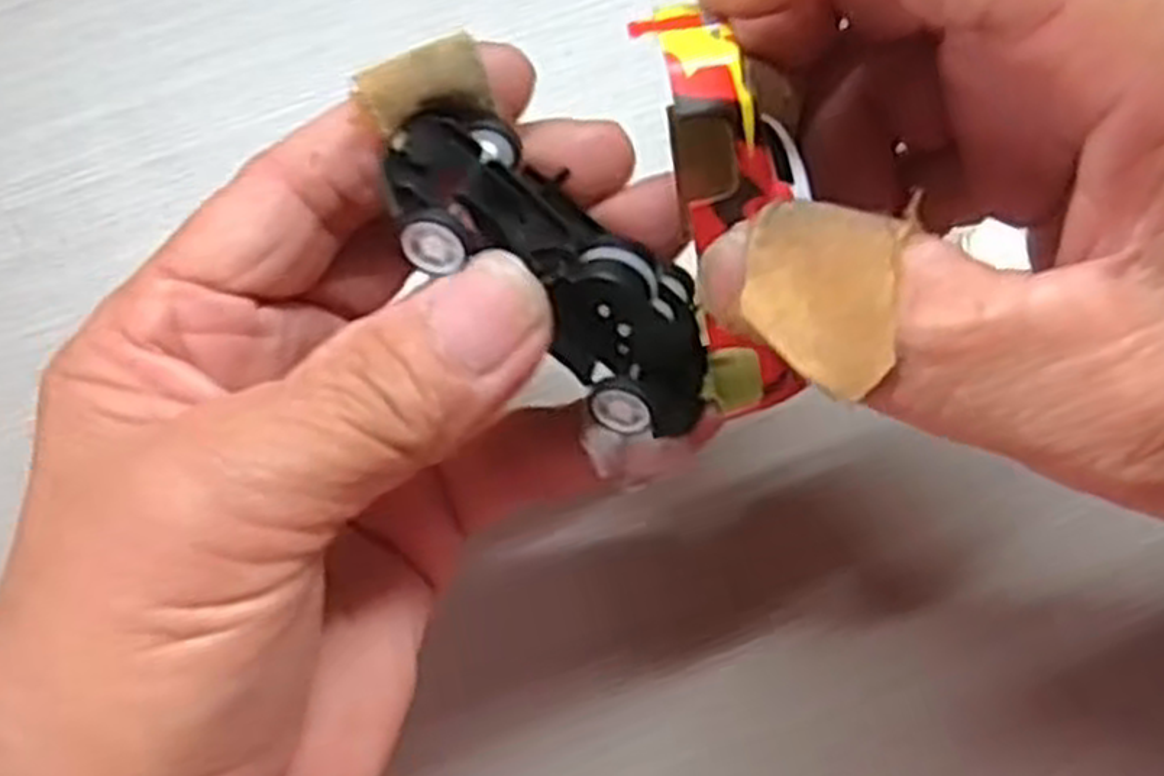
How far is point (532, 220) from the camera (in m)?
0.167
